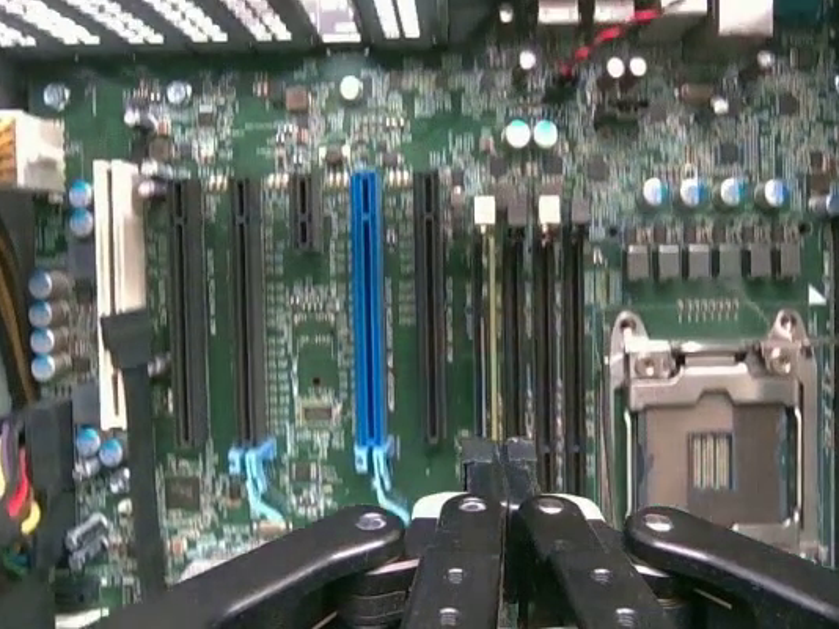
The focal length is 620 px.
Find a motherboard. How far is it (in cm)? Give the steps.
Pixel: (396, 258)
Endpoints: (34, 339), (831, 289)
Span in pixels = √((831 − 34)² + (339 − 289)²) = 799 px
True span ≈ 27.4 cm
Distance from the camera = focal length × true span / span in pixels = 620 × 27.4 / 799 = 21.3 cm
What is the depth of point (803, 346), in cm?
21.3
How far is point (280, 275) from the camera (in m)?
0.21
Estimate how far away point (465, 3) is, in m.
0.21
